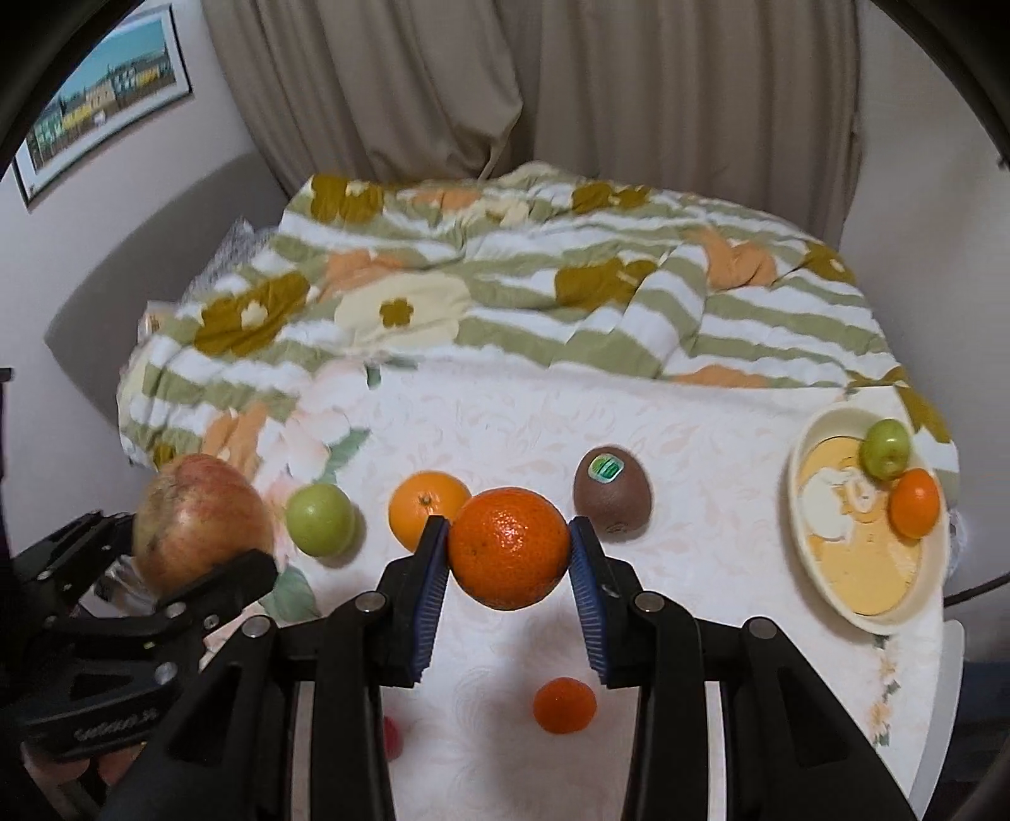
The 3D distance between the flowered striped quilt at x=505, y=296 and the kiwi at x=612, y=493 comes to 54.3 cm.
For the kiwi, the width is 5.2 cm.
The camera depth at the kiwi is 22.9 cm.
